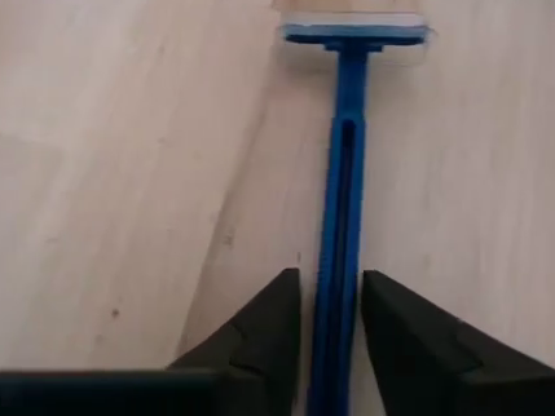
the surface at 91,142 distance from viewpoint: 12 cm.
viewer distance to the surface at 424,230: 12 cm.
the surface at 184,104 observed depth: 13 cm.
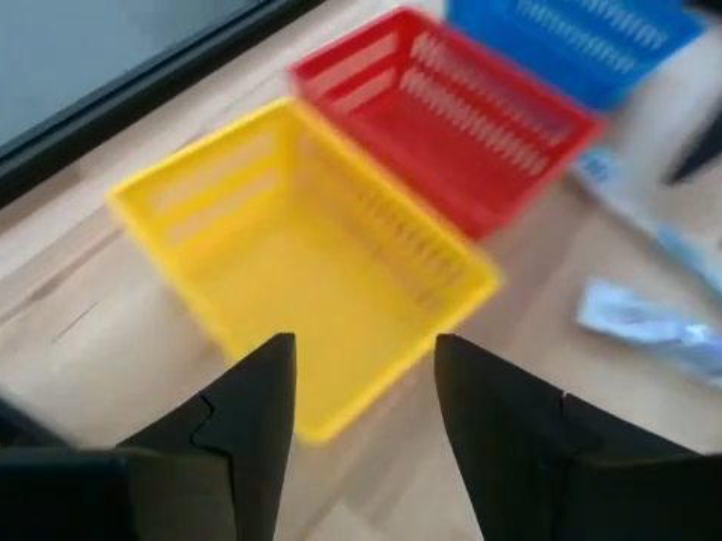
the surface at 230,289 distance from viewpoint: 26 cm.
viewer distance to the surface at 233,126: 25 cm.
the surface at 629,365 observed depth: 27 cm.
